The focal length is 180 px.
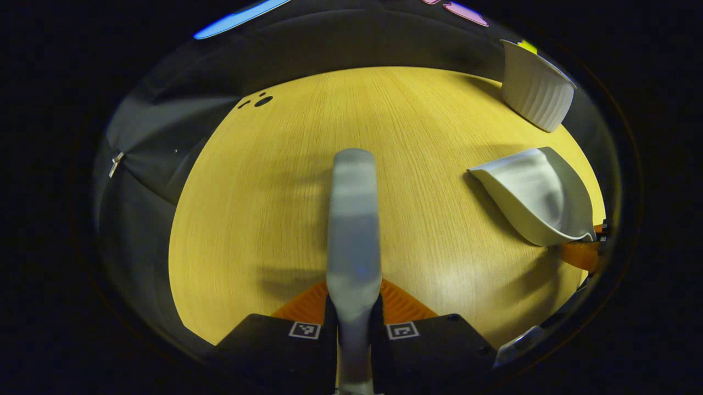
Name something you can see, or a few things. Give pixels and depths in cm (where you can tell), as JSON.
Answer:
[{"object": "bin", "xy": [535, 90]}, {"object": "wooden desktop", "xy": [274, 219], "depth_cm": 19.1}, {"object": "small grey broom", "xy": [353, 219], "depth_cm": 12.7}, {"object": "dustpan", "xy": [533, 197]}]

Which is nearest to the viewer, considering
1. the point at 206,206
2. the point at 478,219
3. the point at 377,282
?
the point at 377,282

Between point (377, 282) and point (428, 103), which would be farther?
point (428, 103)

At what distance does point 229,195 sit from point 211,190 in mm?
61

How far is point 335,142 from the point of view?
0.23 m

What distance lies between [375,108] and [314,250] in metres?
0.26

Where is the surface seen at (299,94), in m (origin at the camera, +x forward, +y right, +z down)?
(0.321, -0.117, -0.275)

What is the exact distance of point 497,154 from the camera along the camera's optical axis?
0.608 ft

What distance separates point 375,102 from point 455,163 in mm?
181

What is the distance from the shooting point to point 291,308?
0.09 metres

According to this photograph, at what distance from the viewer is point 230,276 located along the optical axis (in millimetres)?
163

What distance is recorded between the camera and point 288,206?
19.6 centimetres

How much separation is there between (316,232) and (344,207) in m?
0.06

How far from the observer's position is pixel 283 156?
0.23m

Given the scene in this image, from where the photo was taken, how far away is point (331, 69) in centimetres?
37.7

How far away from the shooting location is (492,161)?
17.2cm

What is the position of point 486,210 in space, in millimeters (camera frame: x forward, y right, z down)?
(157, 156, 14)
